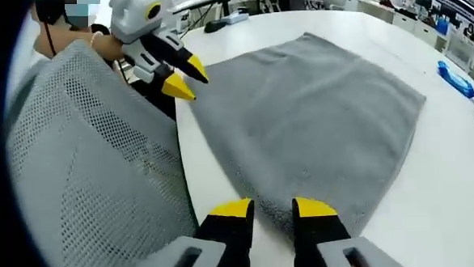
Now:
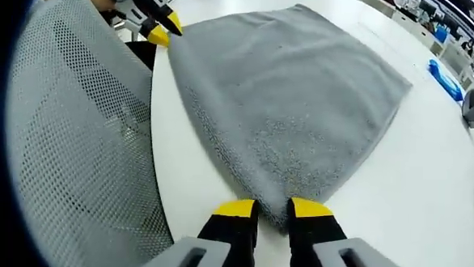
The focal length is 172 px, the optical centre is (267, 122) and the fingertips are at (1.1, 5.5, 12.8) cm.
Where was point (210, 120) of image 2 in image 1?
[246, 175]
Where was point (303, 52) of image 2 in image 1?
[320, 87]
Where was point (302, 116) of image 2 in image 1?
[328, 158]
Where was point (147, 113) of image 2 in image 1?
[176, 161]
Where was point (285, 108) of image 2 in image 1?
[311, 150]
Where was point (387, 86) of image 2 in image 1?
[403, 106]
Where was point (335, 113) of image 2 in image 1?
[357, 148]
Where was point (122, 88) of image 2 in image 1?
[148, 141]
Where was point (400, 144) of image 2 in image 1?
[421, 163]
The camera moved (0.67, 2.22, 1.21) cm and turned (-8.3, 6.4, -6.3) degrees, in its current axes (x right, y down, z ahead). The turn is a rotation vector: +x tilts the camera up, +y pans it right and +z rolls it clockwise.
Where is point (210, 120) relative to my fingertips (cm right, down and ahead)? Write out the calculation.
Match in image 1: (246, 175)
Lens distortion: too large to triangulate
Estimated depth ~ 15.8 cm
Right of the camera ~ -5.5 cm
Down from the camera ~ -0.3 cm
From the fingertips = (right, down, depth) - fingertips = (-5.5, -0.3, 15.8) - (1.1, 5.5, 12.8) = (-6.6, -5.8, 3.0) cm
Would the fingertips close on that exact spot? no
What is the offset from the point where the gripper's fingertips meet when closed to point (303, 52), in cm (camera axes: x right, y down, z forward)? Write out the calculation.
Match in image 1: (320, 87)
Lens distortion: too large to triangulate
Estimated depth ~ 24.0 cm
Right of the camera ~ 5.4 cm
Down from the camera ~ -10.7 cm
From the fingertips = (right, down, depth) - fingertips = (5.4, -10.7, 24.0) - (1.1, 5.5, 12.8) = (4.3, -16.2, 11.2) cm
Would the fingertips close on that exact spot? no
